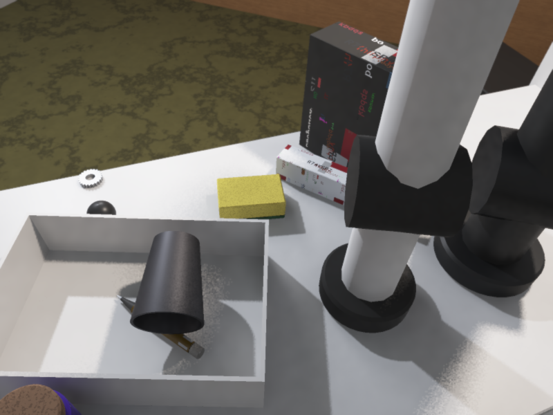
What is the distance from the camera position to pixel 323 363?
1.597 ft

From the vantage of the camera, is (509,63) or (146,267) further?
(509,63)

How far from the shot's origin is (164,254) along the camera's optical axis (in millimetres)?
464

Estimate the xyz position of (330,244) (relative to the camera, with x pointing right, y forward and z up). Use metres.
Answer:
(0.077, 0.603, -0.053)

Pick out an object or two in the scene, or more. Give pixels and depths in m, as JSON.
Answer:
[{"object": "cup", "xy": [171, 286], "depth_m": 0.440}, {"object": "gear", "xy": [92, 182], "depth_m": 0.658}, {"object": "sponge", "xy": [251, 197], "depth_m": 0.613}]

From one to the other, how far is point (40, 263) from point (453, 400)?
528 mm

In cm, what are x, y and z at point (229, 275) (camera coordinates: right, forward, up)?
(-6.2, 55.8, -9.0)

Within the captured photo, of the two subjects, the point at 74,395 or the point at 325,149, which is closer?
the point at 74,395

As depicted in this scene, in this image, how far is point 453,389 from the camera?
1.549 feet

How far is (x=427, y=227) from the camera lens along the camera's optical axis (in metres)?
0.385

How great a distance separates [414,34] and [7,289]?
49.3 cm

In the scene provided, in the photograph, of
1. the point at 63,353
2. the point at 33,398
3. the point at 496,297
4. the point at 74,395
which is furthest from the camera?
the point at 496,297

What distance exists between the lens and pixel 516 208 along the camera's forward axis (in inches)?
18.08

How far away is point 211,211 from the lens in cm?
63.6

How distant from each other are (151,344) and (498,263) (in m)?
0.443

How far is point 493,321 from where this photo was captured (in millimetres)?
531

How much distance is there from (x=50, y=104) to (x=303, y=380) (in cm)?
228.3

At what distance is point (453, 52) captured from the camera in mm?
285
